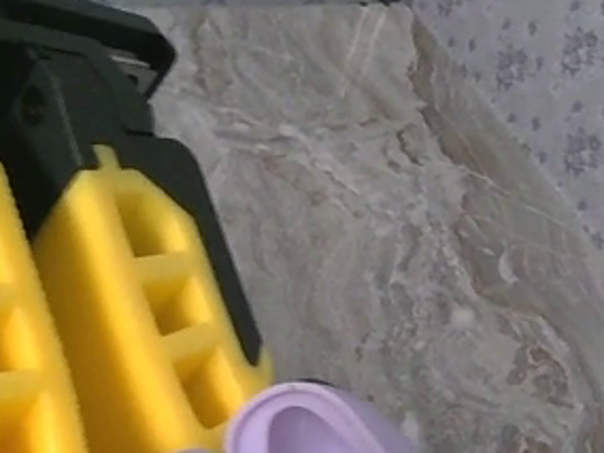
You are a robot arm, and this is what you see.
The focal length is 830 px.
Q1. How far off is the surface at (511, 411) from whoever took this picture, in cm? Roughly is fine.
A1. 54 cm

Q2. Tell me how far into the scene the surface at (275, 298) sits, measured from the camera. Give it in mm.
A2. 556 mm

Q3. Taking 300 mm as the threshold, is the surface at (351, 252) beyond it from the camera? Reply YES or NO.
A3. YES

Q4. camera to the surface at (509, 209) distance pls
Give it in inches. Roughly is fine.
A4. 27 in

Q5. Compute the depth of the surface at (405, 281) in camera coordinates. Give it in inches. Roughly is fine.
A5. 23 in

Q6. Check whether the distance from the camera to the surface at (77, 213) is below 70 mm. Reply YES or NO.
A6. NO

